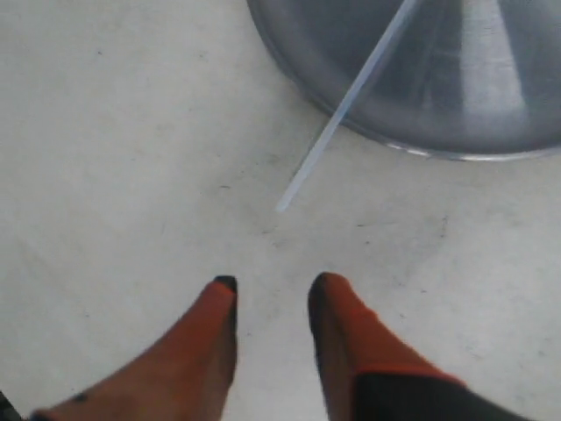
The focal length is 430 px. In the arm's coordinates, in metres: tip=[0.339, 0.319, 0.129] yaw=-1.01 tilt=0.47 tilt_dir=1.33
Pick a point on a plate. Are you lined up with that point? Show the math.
Plate: pixel (491, 114)
Spot straight below the gripper: (352, 242)
Offset right in the picture ≈ 0.070 m
Offset up in the picture ≈ 0.072 m
Picture right, in the arm's axes = (cos(yaw), sin(yaw)) = (cos(-1.01), sin(-1.01)) = (0.532, -0.847)
Picture up, in the arm's axes = (-sin(yaw), cos(yaw)) = (0.847, 0.532)
Move = offset right * picture right + offset up * picture up = 0.070 * (0.532, -0.847) + 0.072 * (0.847, 0.532) = (0.098, -0.021) m
Target = tip + move = (0.339, 0.319) + (0.098, -0.021) = (0.437, 0.298) m
Length of the move = sqrt(0.098^2 + (-0.021)^2) = 0.100 m
Lined up (within 0.02 m)? 0.100 >= 0.02, so no
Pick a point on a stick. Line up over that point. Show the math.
Stick: pixel (327, 132)
Spot straight below the gripper: (352, 242)
Offset right in the picture ≈ -0.018 m
Offset up in the picture ≈ 0.064 m
Picture right, in the arm's axes = (cos(yaw), sin(yaw)) = (cos(-1.01), sin(-1.01)) = (0.532, -0.847)
Picture up, in the arm's axes = (-sin(yaw), cos(yaw)) = (0.847, 0.532)
Move = offset right * picture right + offset up * picture up = -0.018 * (0.532, -0.847) + 0.064 * (0.847, 0.532) = (0.045, 0.049) m
Target = tip + move = (0.339, 0.319) + (0.045, 0.049) = (0.384, 0.368) m
Length of the move = sqrt(0.045^2 + 0.049^2) = 0.067 m
Lined up already (within 0.02 m)? 0.067 >= 0.02, so no
